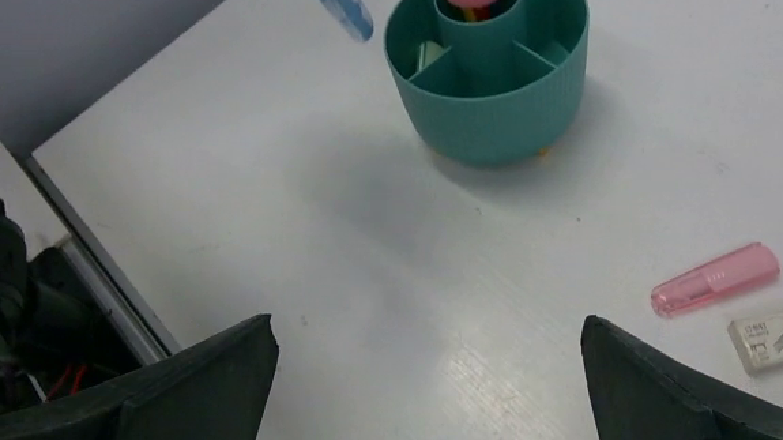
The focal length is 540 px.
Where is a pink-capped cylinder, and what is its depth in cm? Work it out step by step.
Location: (752, 266)
Edges: (652, 306), (775, 257)
Size in the image = √((775 − 652)² + (306 − 257)²) = 132 px
Real size ≈ 8.7 cm
Depth = focal length × real size / size in the image = 540 × 8.7 / 132 = 35.6 cm
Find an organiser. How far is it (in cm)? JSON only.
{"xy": [477, 126], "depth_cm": 37.5}
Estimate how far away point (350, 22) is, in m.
0.340
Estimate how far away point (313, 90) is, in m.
0.521
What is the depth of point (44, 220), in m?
0.501
